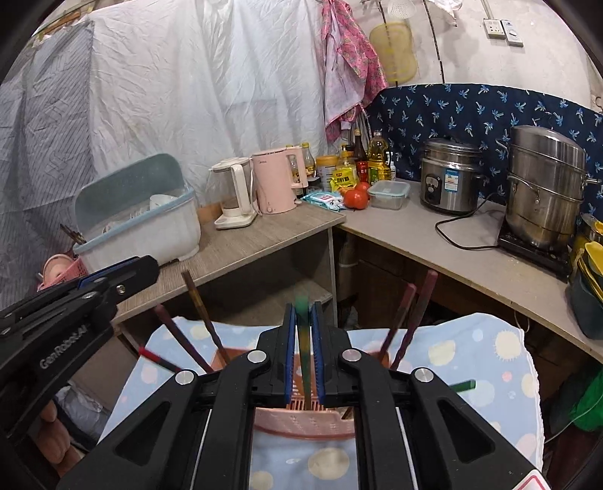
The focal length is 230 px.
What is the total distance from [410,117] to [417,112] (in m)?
0.050

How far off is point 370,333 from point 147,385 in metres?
0.444

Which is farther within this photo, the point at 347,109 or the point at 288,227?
the point at 347,109

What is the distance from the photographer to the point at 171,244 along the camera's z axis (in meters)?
0.579

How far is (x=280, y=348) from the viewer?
0.082 meters

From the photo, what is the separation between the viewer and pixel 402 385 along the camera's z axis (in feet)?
0.204

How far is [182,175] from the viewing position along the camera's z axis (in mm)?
623

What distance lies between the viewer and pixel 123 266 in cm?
10.7

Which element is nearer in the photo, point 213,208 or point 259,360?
point 259,360

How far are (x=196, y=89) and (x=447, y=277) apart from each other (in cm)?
104.0

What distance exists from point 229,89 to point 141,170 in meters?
0.486

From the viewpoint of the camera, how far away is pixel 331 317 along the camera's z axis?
1018 millimetres

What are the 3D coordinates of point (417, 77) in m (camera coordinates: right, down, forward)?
(0.586, -0.906, 0.840)

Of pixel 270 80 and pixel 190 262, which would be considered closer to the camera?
pixel 190 262

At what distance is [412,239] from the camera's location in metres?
0.629

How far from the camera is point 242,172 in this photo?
2.303ft

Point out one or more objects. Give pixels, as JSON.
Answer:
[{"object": "green chopstick", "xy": [303, 339]}]

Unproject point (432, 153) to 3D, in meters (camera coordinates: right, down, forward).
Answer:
(0.458, -0.353, 0.684)
